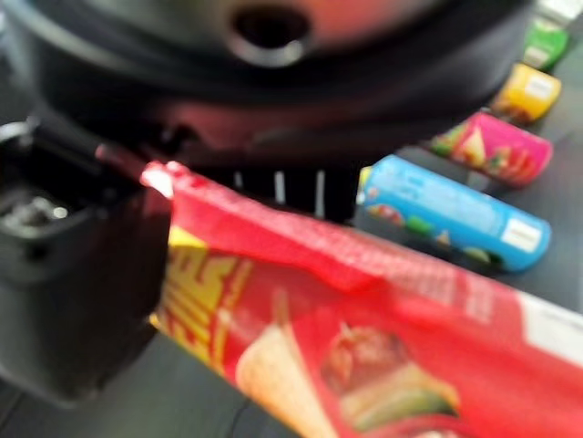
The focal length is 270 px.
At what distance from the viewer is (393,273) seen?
0.07 meters

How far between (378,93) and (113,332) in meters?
0.08

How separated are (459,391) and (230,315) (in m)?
0.06

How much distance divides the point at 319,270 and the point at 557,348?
56 mm

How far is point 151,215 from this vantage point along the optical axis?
0.215 feet

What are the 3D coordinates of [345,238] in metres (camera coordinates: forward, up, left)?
(0.083, -0.003, -0.017)

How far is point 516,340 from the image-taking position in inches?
2.44

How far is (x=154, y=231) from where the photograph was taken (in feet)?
0.22

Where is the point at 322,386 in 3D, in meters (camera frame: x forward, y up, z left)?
(0.070, -0.040, -0.008)

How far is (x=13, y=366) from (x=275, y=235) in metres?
0.07

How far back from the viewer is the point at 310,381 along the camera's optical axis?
7.1cm

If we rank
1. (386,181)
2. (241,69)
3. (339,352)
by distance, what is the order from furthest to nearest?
(386,181)
(339,352)
(241,69)

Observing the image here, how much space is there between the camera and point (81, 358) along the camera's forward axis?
0.210 feet

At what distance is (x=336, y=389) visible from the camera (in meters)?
0.07

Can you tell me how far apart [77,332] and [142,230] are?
0.085ft

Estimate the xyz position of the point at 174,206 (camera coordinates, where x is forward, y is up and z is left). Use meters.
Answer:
(0.080, 0.006, 0.034)

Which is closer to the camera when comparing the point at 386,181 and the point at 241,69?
the point at 241,69

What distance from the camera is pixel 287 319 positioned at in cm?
7.4

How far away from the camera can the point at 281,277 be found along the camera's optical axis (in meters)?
0.08

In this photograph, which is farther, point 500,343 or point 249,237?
point 249,237

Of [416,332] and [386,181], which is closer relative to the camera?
[416,332]

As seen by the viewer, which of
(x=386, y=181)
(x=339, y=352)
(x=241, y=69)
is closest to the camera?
(x=241, y=69)
